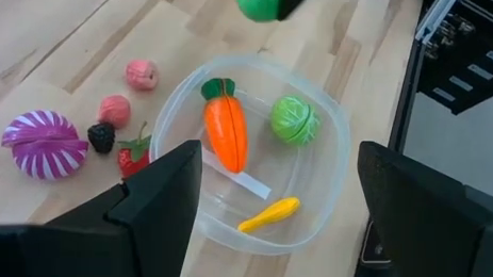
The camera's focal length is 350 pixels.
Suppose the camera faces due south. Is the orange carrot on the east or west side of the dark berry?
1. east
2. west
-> 2
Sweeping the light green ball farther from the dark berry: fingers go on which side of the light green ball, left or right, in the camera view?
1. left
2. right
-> 1
